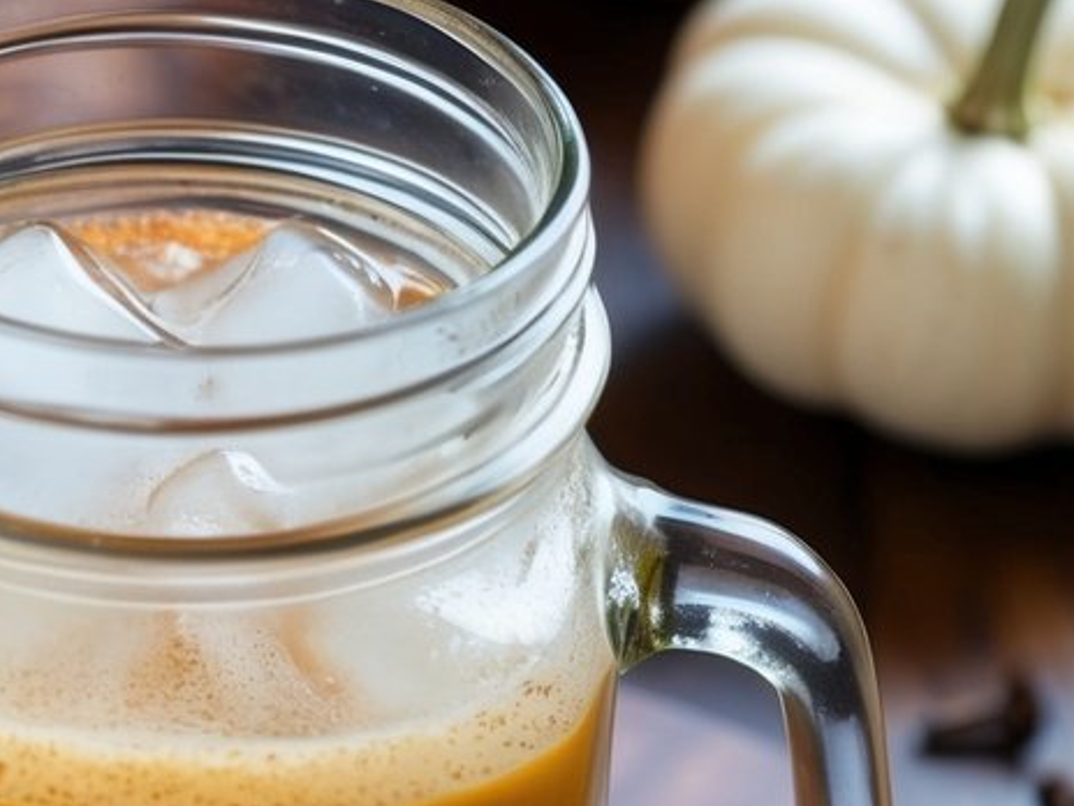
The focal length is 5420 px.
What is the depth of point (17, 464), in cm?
43.1
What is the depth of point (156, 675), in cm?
43.7
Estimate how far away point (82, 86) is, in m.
0.48
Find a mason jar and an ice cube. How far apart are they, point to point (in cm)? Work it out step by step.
Mason jar: pixel (221, 751), depth ≈ 43.5 cm
Ice cube: pixel (281, 292), depth ≈ 46.3 cm
Difference across the image ≈ 3.9 cm
Depth difference = 46.3 − 43.5 = 2.8 cm
Total distance = √(difference across the image² + depth difference²) = √(3.9² + 2.8²) = 4.8 cm
